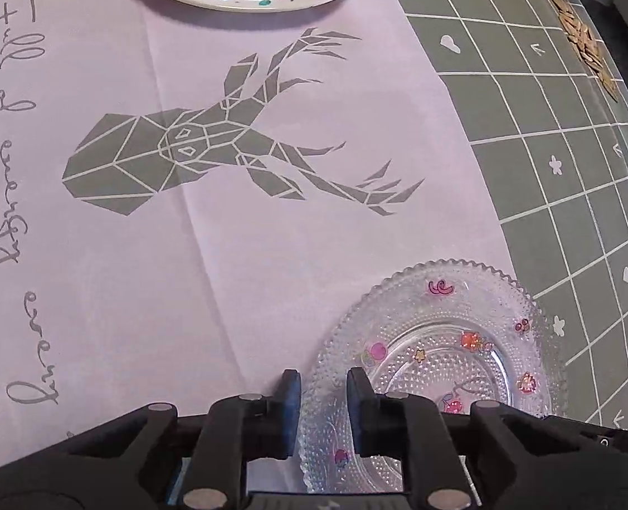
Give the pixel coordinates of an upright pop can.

I can't tell, because I don't see any upright pop can.

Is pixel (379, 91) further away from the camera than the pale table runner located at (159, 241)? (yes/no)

yes

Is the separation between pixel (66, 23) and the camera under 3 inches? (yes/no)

no

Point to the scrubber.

I don't see any scrubber in this image.

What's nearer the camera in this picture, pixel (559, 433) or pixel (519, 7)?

The closer one is pixel (559, 433).

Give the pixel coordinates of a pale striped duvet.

I can't find the pale striped duvet in this picture.

